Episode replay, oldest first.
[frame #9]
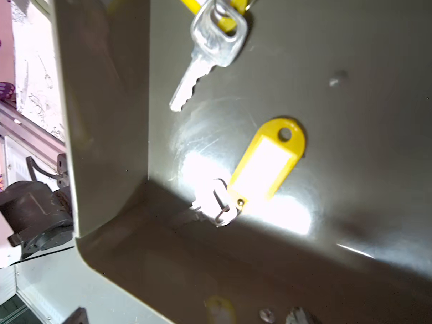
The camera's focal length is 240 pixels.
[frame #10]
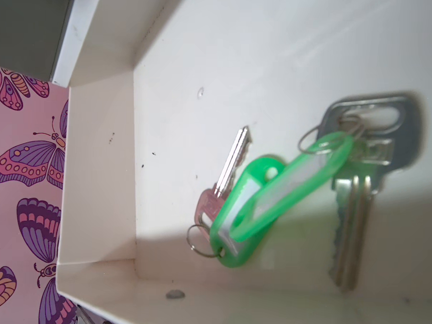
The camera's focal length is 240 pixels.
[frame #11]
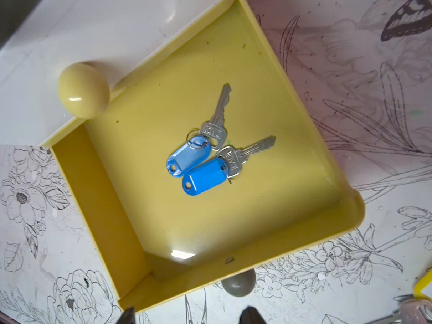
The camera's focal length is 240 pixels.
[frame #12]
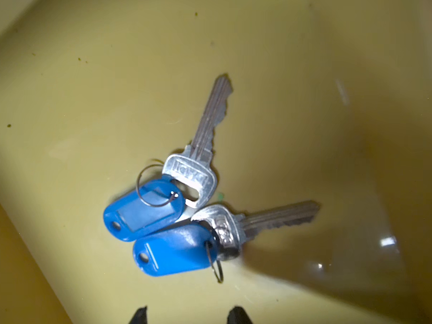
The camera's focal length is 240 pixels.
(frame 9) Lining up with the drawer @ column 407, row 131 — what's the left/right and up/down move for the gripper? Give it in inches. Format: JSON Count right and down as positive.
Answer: {"right_in": 3.2, "down_in": -2.6}
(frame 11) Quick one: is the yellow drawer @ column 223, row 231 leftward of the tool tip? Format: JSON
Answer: {"result": false}
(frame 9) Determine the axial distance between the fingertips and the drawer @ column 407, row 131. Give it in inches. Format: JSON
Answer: {"result_in": 1.0}
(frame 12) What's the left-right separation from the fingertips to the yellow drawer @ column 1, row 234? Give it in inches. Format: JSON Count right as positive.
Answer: {"right_in": -4.6}
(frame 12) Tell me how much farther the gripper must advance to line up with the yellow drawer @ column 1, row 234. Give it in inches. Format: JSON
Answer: {"result_in": 2.2}
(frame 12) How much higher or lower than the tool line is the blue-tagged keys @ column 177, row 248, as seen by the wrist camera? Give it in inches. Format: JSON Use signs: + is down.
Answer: {"down_in": -0.4}
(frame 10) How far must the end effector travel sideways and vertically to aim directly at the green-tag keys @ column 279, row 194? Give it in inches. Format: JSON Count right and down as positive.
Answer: {"right_in": 1.3, "down_in": -1.7}
